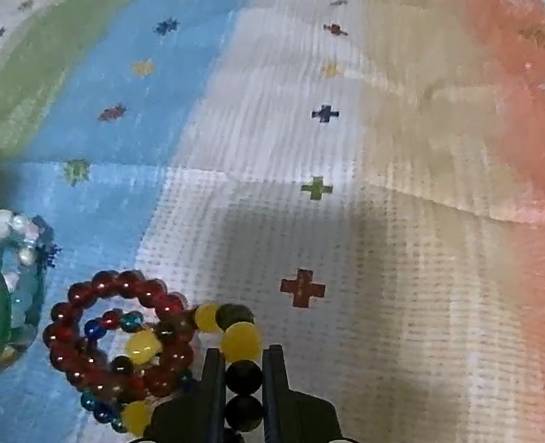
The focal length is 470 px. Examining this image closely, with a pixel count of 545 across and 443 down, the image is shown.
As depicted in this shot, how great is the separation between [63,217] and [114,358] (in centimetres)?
9.7

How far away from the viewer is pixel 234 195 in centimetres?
24.9

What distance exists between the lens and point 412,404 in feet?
0.59

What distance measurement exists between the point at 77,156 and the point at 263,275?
149 millimetres

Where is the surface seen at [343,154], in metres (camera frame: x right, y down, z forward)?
(0.041, -0.038, 0.263)

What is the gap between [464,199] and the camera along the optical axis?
9.55 inches

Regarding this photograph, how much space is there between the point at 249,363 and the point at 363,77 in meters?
0.25

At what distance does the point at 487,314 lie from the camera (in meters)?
0.20

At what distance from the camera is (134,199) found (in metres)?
0.25

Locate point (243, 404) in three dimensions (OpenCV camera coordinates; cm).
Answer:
(-0.7, 4.7, 11.3)

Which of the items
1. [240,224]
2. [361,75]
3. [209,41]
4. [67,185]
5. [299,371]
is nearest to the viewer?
[299,371]

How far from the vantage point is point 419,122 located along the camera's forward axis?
283 millimetres

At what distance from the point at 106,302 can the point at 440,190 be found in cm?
18.5

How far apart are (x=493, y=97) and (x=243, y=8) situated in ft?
0.73

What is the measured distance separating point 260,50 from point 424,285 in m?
0.22

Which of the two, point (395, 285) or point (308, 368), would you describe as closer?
point (308, 368)

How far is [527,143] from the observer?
0.27m

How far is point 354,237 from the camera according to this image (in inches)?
9.02

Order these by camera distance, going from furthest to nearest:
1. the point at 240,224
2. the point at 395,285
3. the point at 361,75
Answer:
the point at 361,75, the point at 240,224, the point at 395,285

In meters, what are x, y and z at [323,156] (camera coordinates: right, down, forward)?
(0.029, -0.037, 0.262)

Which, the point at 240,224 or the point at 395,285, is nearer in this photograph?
the point at 395,285

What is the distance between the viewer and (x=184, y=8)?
0.39m

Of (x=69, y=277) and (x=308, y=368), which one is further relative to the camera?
(x=69, y=277)
